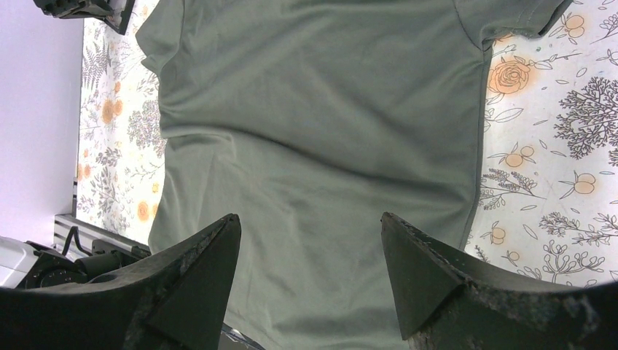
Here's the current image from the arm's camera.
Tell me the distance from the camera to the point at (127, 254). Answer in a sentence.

The distance between the camera and the point at (127, 254) comes out to 0.539m.

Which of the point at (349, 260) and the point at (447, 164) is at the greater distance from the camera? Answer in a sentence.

Between the point at (349, 260) and the point at (447, 164), the greater distance from the camera belongs to the point at (349, 260).

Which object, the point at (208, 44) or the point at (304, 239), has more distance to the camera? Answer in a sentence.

From the camera's viewpoint, the farther of the point at (208, 44) and the point at (304, 239) is the point at (208, 44).

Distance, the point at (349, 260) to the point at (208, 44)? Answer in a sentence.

The point at (349, 260) and the point at (208, 44) sit about 0.346m from each other.

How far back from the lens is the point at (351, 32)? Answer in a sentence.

The range from the camera to the point at (351, 32) is 0.321m.

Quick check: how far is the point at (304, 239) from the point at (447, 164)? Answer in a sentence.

Going straight from the point at (304, 239) to the point at (447, 164) covers 0.169m.

